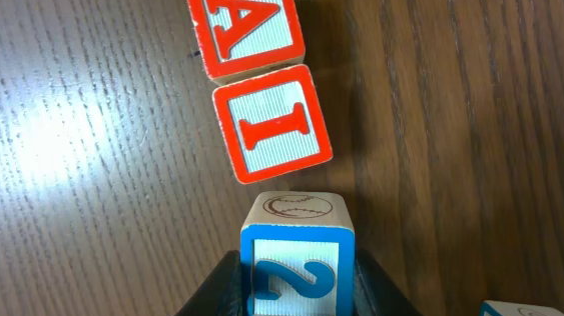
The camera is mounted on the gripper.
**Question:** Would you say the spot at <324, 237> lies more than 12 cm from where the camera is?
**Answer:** No.

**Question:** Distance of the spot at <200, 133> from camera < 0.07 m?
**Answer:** No.

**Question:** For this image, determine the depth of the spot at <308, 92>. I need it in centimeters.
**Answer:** About 8.9 cm.

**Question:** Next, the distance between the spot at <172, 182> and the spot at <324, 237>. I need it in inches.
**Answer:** About 2.7 in.

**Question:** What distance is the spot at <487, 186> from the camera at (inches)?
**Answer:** About 4.9 in.

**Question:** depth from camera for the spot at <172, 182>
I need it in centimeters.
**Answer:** About 12.5 cm.

